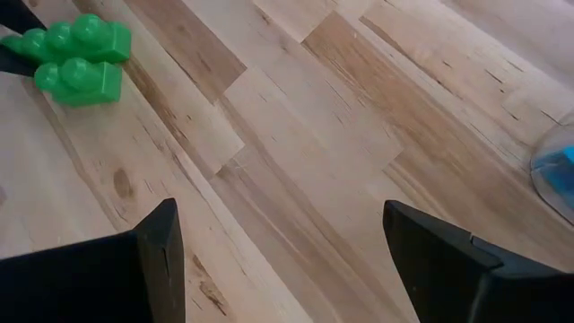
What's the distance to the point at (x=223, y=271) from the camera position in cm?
22.2
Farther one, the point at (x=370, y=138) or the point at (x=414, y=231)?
point at (x=370, y=138)
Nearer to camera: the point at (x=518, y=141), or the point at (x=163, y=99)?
point at (x=518, y=141)
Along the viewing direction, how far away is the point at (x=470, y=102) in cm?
19.4
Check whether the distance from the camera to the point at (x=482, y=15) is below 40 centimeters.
yes
